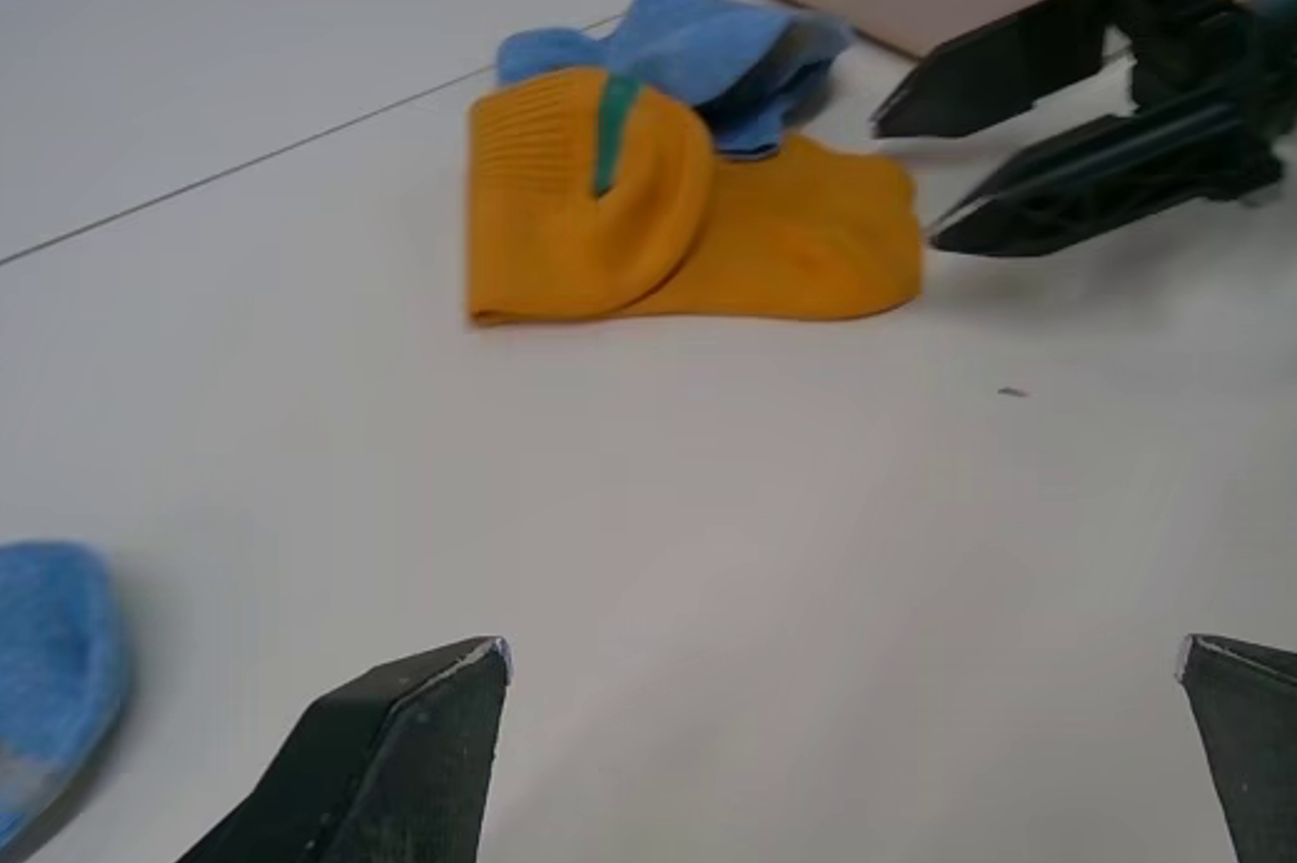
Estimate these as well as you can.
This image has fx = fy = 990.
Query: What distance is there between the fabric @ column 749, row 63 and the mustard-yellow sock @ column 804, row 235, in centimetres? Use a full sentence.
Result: The estimated distance from the mustard-yellow sock @ column 804, row 235 to the fabric @ column 749, row 63 is 6.6 centimetres.
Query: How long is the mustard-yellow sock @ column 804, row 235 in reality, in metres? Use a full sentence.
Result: Measured along its longest side, the mustard-yellow sock @ column 804, row 235 is about 0.134 metres.
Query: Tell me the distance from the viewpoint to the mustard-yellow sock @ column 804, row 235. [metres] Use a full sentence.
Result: Relative to the camera, the mustard-yellow sock @ column 804, row 235 sits at a depth of 0.285 metres.
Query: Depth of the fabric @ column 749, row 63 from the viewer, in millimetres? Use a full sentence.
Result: The fabric @ column 749, row 63 has a depth from the camera of 306 millimetres.
